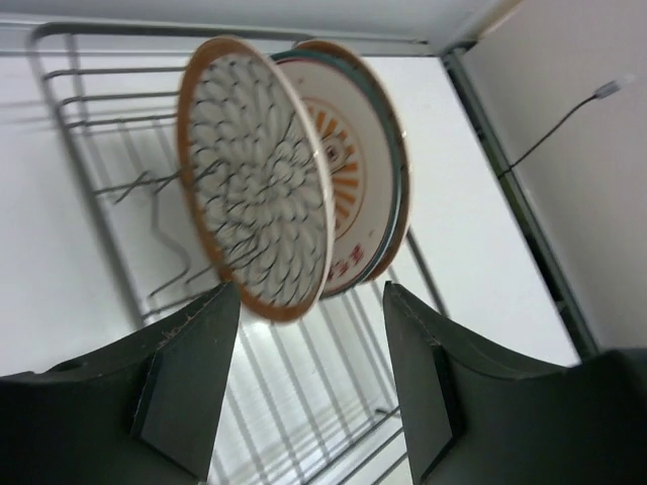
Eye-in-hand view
> camera to the spot at pixel (135, 445) distance pls
roughly 69 mm
> Is the camera more than 60 mm away from the spot at pixel (575, 400)? Return a boolean.
false
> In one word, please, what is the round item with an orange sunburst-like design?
Plate
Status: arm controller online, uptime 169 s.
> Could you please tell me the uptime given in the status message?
The reported uptime is 169 s.
> Is the spot at pixel (312, 263) in excess of 100 mm from the lens? Return a boolean.
true
> Let me know the depth of the grey-green-rimmed plate at (371, 192).
roughly 286 mm
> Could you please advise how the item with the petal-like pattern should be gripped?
Gently, by its rim.
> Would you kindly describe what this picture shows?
A few patterned plates stand upright in a metal wire rack on a white surface, with two dark gripper fingers in the foreground.
